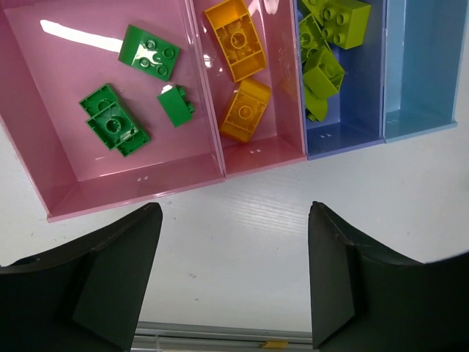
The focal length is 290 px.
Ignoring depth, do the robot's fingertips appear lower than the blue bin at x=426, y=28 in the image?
yes
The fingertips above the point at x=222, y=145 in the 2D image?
no
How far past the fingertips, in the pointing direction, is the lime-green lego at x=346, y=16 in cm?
roughly 16.8 centimeters
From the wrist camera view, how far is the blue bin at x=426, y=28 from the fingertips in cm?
roughly 27.8 centimeters
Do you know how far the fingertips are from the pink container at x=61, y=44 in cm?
roughly 22.0 centimeters
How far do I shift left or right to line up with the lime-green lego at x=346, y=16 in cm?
right: 9.5 centimeters
